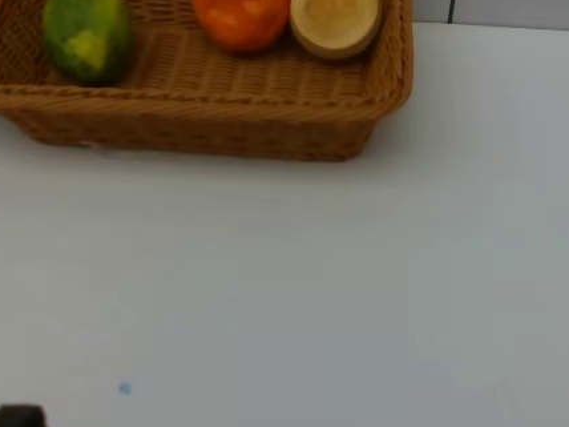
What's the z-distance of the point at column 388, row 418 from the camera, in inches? 16.0 in.
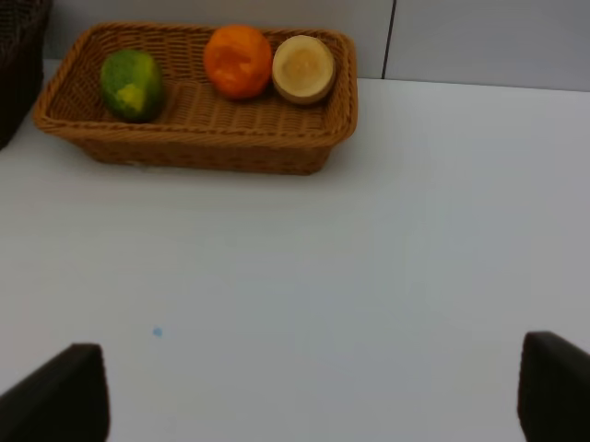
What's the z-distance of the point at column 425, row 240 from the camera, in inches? 19.1 in.
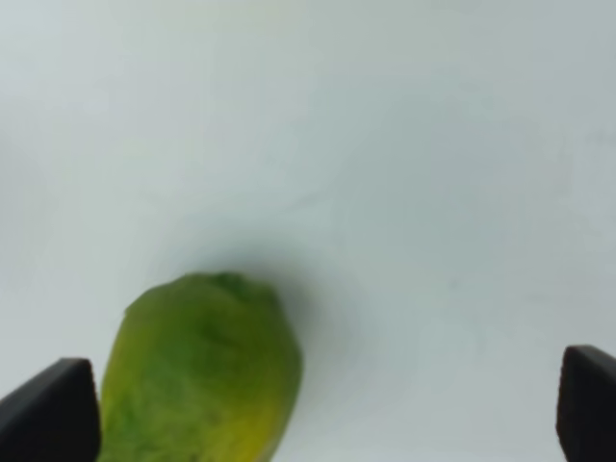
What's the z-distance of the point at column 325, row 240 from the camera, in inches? 8.8 in.
